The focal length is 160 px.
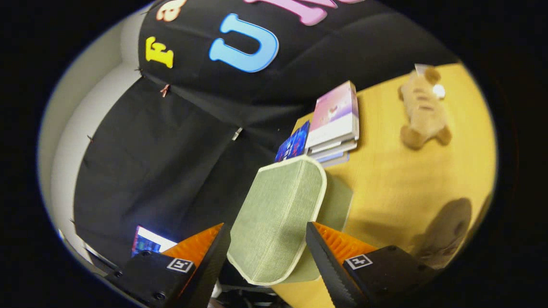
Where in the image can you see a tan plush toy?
(421, 109)

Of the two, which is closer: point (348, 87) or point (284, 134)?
point (348, 87)

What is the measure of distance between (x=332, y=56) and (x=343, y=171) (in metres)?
0.47

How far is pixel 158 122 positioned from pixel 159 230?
0.85 m

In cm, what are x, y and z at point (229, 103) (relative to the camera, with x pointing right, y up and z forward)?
(-29.9, 39.7, 98.4)

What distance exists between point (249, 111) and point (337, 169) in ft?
2.50

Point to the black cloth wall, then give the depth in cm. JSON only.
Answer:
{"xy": [159, 157], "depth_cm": 84.2}

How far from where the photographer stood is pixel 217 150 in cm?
100.3

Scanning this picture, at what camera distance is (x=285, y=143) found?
669mm

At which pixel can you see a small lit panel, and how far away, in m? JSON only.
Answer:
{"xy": [150, 241], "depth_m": 0.613}

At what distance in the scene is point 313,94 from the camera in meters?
0.68

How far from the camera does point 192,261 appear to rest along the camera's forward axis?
65mm

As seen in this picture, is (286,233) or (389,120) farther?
(389,120)

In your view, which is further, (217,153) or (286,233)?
(217,153)

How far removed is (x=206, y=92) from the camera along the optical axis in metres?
0.91

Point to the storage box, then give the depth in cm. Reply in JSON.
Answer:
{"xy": [337, 200], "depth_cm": 28.0}

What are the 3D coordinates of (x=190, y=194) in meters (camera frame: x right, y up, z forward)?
(-0.522, -0.283, 0.860)

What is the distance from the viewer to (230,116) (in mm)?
1037

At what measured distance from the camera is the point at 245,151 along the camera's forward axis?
41.72 inches

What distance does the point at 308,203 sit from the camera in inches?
9.06

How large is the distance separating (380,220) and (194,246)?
0.996 ft
